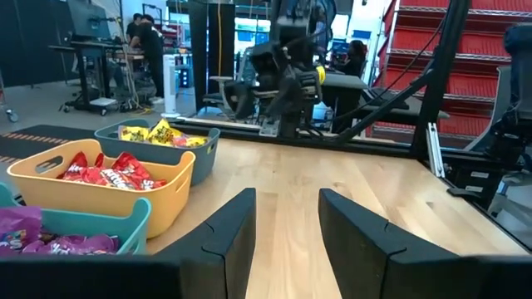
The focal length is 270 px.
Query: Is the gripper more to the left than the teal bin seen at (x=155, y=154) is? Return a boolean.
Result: false
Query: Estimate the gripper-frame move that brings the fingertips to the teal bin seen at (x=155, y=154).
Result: 19.7 centimetres to the left, 9.8 centimetres down, 32.0 centimetres forward
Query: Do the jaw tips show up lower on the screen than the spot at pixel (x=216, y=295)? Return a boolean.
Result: false
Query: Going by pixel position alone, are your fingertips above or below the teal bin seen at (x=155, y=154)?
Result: below
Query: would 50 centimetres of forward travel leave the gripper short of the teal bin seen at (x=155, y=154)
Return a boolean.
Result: false
